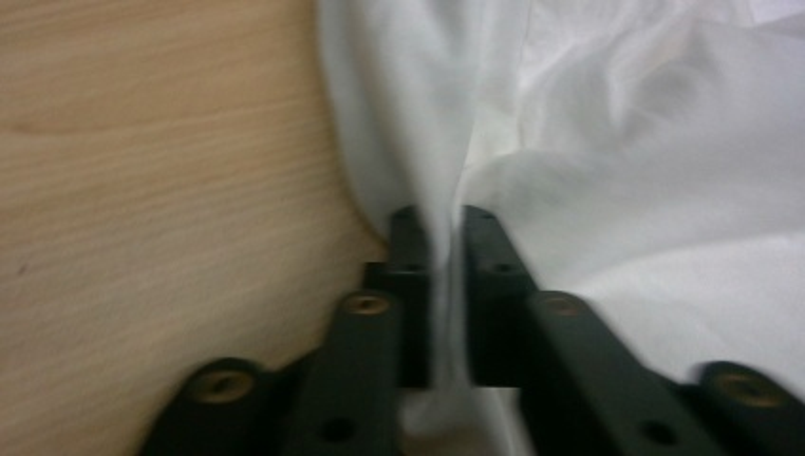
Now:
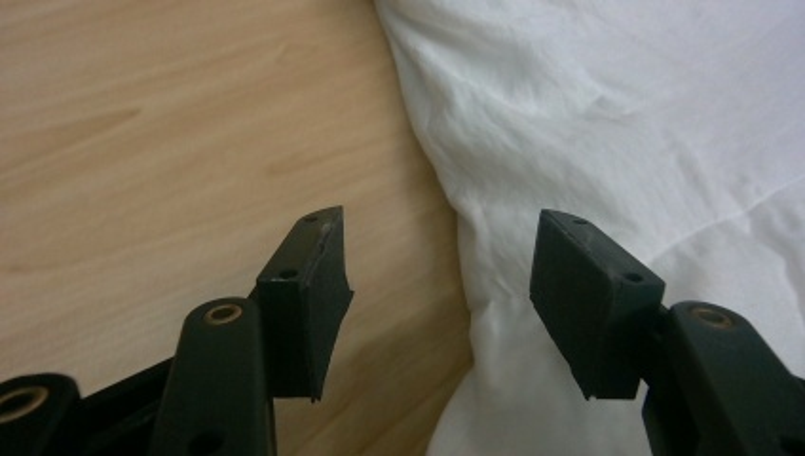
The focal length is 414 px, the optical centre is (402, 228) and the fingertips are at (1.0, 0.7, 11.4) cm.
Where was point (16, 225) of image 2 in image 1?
[23, 76]
